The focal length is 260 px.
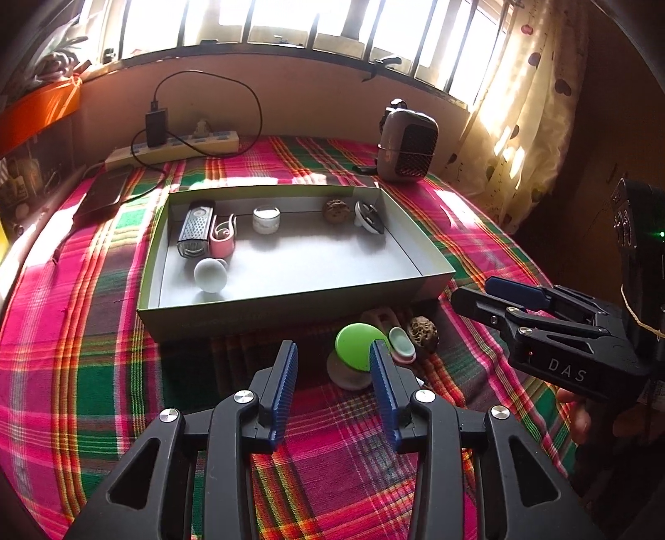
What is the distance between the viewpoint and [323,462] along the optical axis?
0.386ft

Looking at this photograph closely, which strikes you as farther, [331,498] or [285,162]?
[285,162]

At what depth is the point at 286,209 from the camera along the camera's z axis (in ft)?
0.878

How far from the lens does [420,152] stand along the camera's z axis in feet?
1.243

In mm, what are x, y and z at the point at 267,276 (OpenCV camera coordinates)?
(-53, -4, 203)

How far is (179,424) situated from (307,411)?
0.090 m

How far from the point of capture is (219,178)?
0.305 meters

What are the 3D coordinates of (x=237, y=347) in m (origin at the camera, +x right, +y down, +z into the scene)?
(-0.062, 0.042, 0.156)

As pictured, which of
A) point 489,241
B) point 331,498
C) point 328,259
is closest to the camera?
point 331,498

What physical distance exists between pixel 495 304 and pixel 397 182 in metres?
0.345

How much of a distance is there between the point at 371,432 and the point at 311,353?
0.214 ft

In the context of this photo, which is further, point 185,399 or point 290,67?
point 290,67

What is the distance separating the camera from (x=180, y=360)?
5.46 inches

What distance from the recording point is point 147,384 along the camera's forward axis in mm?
120

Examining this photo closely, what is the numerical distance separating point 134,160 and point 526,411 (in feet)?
2.004

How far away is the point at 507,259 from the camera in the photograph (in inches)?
12.99

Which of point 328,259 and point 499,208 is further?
point 499,208

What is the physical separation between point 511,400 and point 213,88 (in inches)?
26.18

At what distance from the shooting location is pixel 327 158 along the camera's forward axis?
444 mm

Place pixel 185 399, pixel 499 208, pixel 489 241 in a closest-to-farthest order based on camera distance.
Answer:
pixel 185 399, pixel 489 241, pixel 499 208

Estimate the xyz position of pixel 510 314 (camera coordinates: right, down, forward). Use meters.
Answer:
(0.095, 0.017, 0.113)

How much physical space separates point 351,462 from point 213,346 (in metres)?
0.112

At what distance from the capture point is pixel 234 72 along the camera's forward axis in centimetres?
35.8
